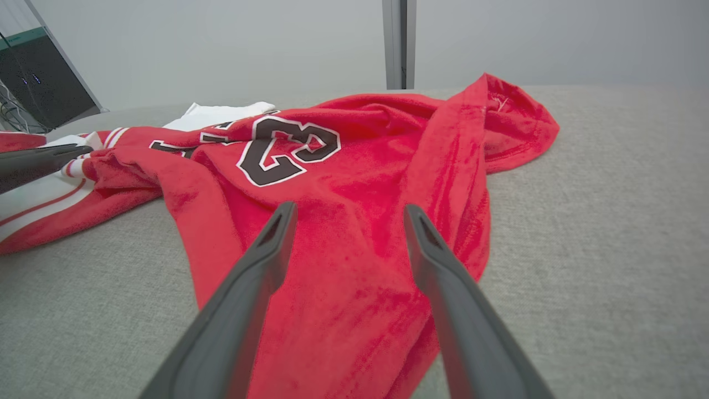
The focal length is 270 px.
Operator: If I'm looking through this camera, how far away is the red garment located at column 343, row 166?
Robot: ~20.2 centimetres
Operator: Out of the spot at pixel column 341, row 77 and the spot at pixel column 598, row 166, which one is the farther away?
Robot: the spot at pixel column 341, row 77
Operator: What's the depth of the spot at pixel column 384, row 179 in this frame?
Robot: ~17.9 centimetres
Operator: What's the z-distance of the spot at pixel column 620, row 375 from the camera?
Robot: ~9.8 centimetres
